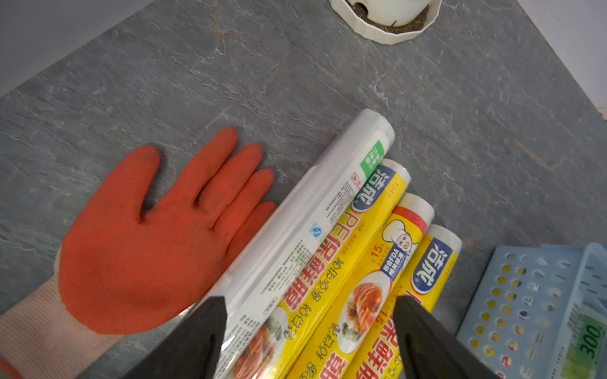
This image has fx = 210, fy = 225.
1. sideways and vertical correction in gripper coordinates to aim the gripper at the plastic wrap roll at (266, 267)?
Left: 1.2 inches, then down: 1.4 inches.
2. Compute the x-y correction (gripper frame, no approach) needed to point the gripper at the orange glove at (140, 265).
Left: 5.3 inches, then down: 1.7 inches.
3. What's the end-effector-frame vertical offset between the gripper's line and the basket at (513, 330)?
Down: 4.9 inches.
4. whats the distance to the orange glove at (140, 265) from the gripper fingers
6.1 inches.
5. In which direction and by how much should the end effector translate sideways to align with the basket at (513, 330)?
Right: 8.0 inches.
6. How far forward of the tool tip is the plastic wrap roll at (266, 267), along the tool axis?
2.2 inches.
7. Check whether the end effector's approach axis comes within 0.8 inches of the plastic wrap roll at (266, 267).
No.
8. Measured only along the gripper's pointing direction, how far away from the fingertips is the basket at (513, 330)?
2.5 inches.
